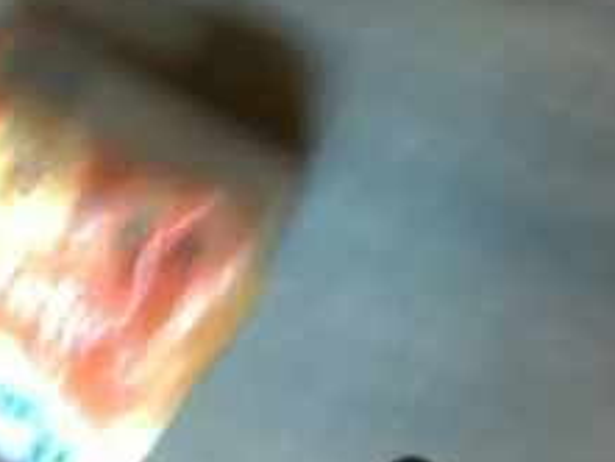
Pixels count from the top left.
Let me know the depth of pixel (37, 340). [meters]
approximately 0.129 m
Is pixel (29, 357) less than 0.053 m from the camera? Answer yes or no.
no
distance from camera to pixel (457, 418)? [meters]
approximately 0.168 m
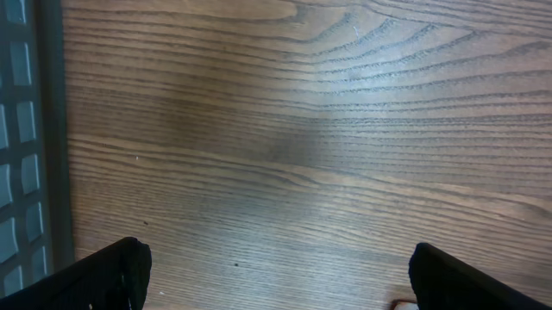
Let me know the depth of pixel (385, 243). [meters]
approximately 0.250 m
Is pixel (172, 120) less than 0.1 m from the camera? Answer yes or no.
no
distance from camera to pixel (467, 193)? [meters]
approximately 0.235 m
